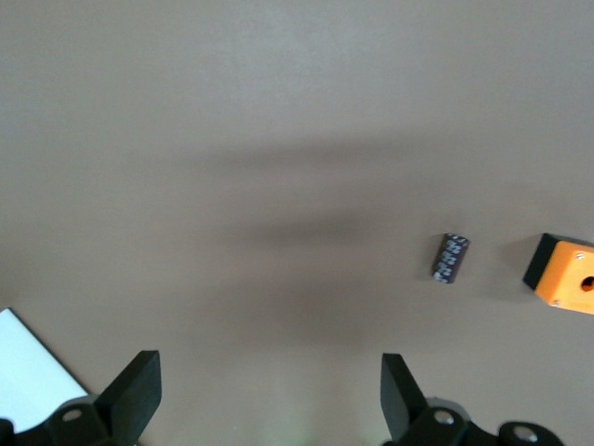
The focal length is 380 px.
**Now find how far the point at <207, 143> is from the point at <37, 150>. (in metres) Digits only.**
0.215

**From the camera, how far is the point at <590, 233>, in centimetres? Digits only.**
50.0

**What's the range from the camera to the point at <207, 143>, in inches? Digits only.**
18.4

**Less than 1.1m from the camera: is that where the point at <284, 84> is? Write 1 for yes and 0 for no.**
1

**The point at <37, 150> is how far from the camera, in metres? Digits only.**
0.474

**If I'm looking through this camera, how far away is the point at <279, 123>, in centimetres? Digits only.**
45.9

